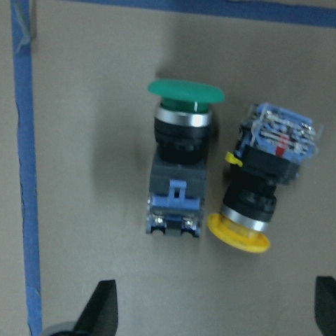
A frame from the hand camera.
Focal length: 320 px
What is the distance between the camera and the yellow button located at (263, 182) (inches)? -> 7.4
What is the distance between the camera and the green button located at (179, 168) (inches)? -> 7.1
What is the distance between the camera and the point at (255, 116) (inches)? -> 7.4
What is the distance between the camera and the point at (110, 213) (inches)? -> 8.3
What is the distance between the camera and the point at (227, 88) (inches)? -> 7.3
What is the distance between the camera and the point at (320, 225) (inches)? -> 7.9
